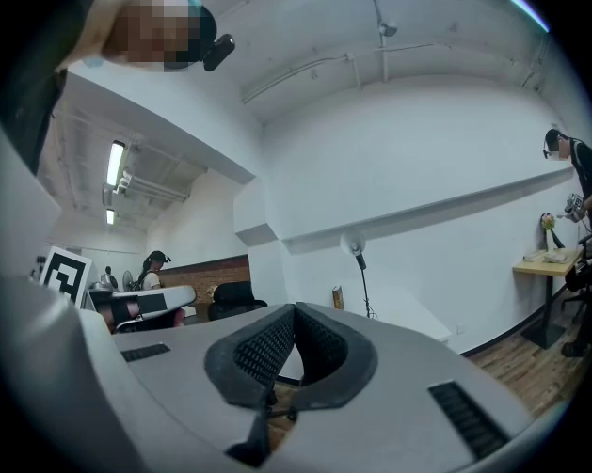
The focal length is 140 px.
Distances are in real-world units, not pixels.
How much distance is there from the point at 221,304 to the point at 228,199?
55.06 inches

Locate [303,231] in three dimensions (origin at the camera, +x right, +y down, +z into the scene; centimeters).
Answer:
(6.6, -4.1, 123.4)

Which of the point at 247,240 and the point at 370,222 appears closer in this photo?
the point at 370,222

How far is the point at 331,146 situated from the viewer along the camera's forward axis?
1209 mm

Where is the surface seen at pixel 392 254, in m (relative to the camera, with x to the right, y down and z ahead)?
(0.801, 0.151, 1.039)

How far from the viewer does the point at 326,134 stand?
124.8 cm

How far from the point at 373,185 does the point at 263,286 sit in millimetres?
1324

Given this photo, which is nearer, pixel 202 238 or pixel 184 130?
pixel 184 130

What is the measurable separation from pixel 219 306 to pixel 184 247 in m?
1.978

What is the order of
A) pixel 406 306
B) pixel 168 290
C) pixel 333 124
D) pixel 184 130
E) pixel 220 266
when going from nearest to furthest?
pixel 168 290, pixel 184 130, pixel 406 306, pixel 333 124, pixel 220 266

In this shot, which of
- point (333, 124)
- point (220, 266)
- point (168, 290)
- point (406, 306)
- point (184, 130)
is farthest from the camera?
point (220, 266)

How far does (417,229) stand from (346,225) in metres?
0.613

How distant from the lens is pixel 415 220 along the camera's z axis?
0.983 m

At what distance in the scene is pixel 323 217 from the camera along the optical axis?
1.173 m

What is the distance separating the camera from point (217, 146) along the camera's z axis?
3.094 feet

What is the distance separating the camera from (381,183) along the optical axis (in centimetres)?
99.1

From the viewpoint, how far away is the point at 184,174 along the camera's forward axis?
2251 mm

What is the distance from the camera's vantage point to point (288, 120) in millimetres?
1490

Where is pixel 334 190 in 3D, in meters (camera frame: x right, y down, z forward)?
(0.329, -0.393, 1.154)

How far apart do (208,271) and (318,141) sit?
2.366 m

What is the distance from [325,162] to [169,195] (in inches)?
126.58

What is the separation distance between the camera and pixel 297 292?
1344mm

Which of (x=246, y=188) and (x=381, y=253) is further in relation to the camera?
(x=246, y=188)
